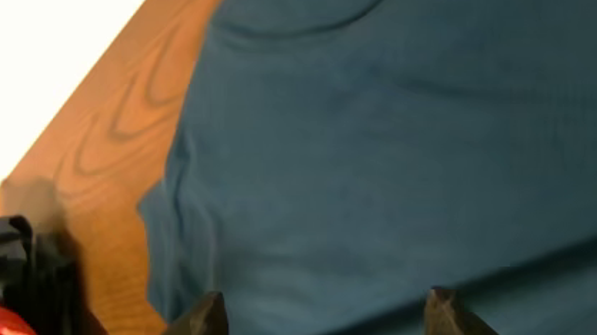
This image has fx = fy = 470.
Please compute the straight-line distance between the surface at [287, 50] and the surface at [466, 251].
It's about 0.218 m.
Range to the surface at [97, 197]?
Roughly 0.631 m.
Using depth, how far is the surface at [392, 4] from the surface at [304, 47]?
They're about 0.084 m apart.
